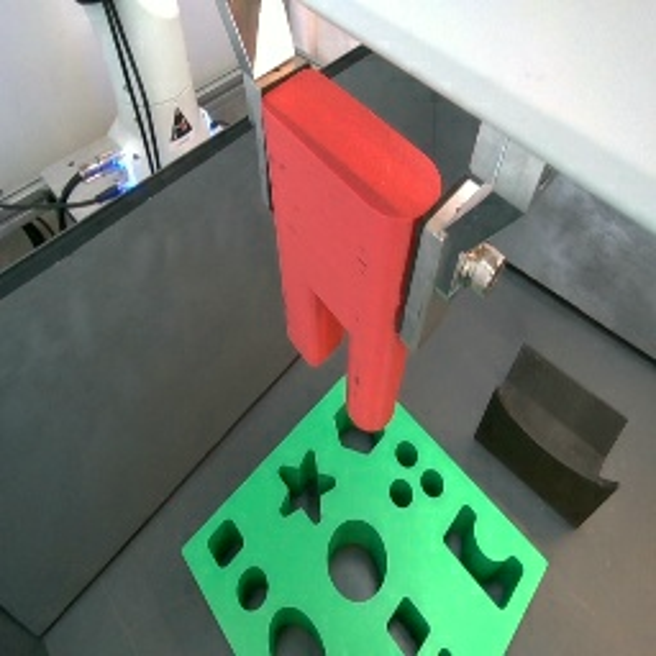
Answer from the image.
which is nearer, pixel (34, 354) or pixel (208, 490)
Answer:
pixel (34, 354)
what depth is pixel (447, 431) at
A rough figure will do. Spell it out.
Answer:
four hundred sixty-six millimetres
What depth would a depth sensor at the camera report for pixel (565, 98)? A rough figure will do. Spell it out.
Answer:
sixty-two millimetres
please estimate depth for pixel (608, 508)
A rough figure will do. Spell it out.
Answer:
four hundred nineteen millimetres
Pixel (34, 354) and pixel (565, 98): distance? A rough figure will do. Spell it out.
Answer:
four hundred twenty-three millimetres
Estimate how far from the lens pixel (262, 626) is. A rough figure will do. Spell it out.
Answer:
three hundred twenty-three millimetres
Please report the distance between the lens and pixel (175, 275). A rough figure will do. Spell it out.
Answer:
four hundred thirty millimetres
